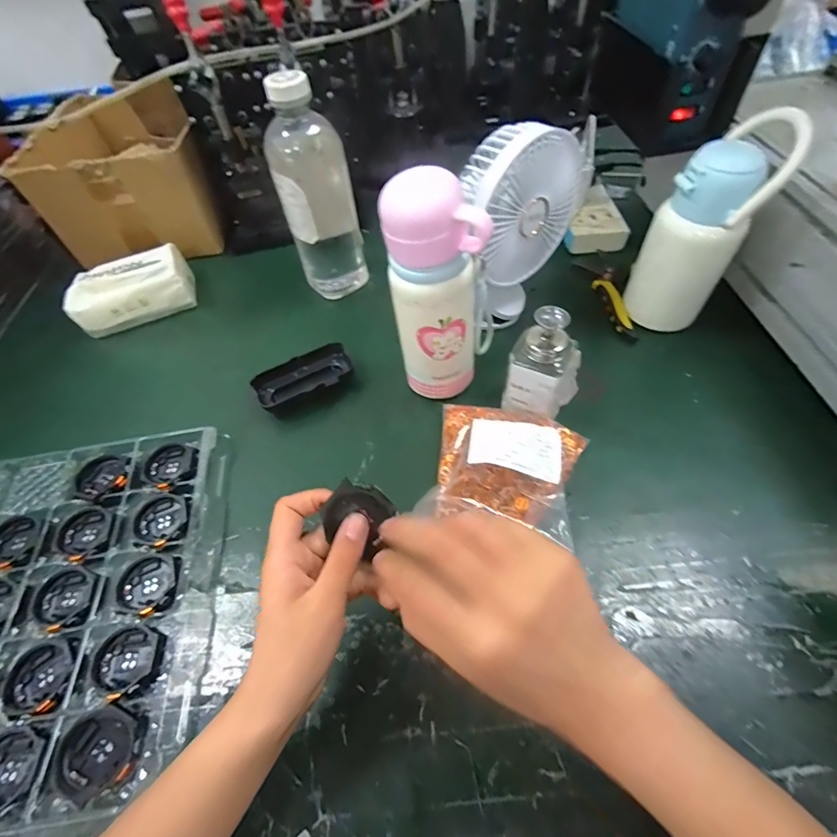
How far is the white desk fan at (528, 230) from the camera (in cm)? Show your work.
Endpoints: (594, 116), (491, 317)
Actual size: about 24.3 cm
Size in pixels = sqrt((594 - 491)^2 + (317 - 116)^2) = 226 px
Focal length: about 430 px
Depth = focal length * actual size / size in pixels = 430 * 24.3 / 226 = 46.2 cm
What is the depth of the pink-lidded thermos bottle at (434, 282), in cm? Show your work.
Endpoints: (423, 165), (459, 395)
Actual size: about 21.4 cm
Size in pixels = sqrt((459 - 423)^2 + (395 - 165)^2) = 233 px
Depth = focal length * actual size / size in pixels = 430 * 21.4 / 233 = 39.5 cm
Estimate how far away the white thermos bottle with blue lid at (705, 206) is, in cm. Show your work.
Endpoints: (781, 106), (634, 323)
Actual size: about 27.3 cm
Size in pixels = sqrt((781 - 634)^2 + (323 - 106)^2) = 262 px
Depth = focal length * actual size / size in pixels = 430 * 27.3 / 262 = 44.8 cm
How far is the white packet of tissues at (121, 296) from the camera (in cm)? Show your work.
Endpoints: (64, 312), (192, 271)
Actual size: about 18.1 cm
Size in pixels = sqrt((192 - 64)^2 + (312 - 271)^2) = 134 px
Depth = focal length * actual size / size in pixels = 430 * 18.1 / 134 = 58.1 cm
